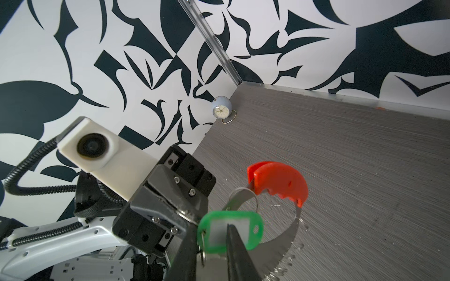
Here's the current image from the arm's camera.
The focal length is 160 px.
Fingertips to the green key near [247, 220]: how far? 0.8 inches.
